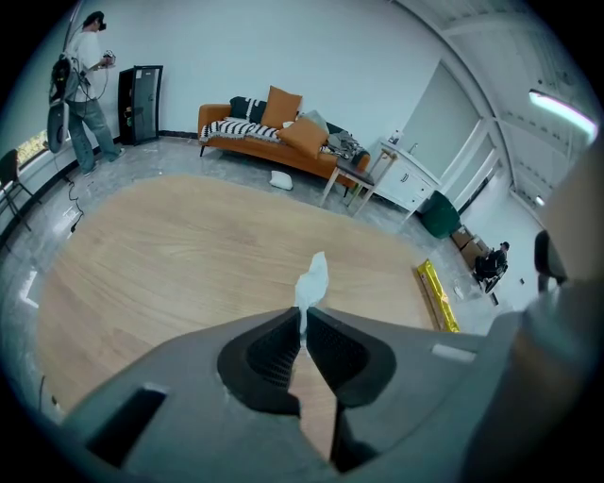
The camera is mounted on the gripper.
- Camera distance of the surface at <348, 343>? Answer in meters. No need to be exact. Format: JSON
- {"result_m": 0.06}
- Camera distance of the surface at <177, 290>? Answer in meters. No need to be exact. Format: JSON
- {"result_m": 0.14}
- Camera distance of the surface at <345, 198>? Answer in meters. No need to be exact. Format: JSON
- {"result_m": 1.63}
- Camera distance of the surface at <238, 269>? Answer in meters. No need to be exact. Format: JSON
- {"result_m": 0.19}
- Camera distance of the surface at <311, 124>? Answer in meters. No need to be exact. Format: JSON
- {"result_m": 1.26}
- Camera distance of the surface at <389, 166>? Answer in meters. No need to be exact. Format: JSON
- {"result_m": 0.85}
